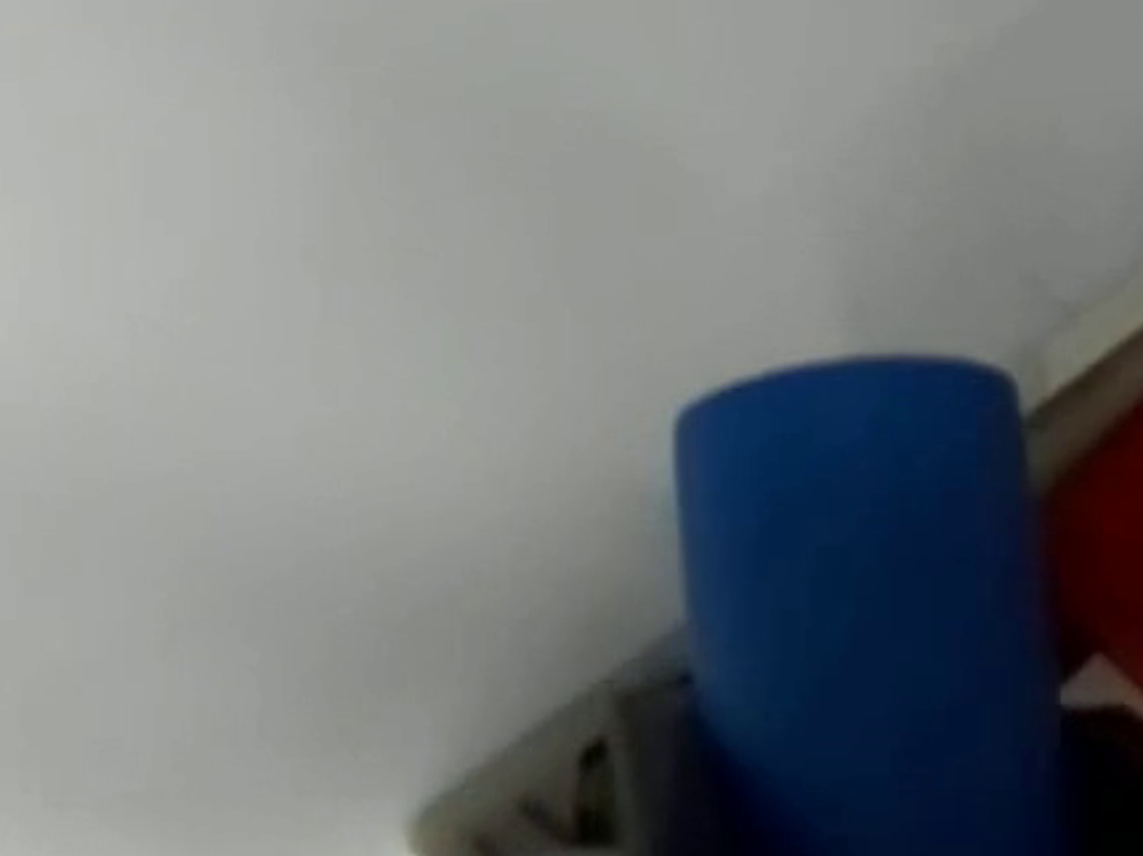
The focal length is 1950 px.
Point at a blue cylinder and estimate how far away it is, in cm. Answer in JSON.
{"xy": [867, 628], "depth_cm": 15.2}
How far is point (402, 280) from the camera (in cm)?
24.8
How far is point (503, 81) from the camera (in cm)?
25.2
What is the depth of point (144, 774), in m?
0.24
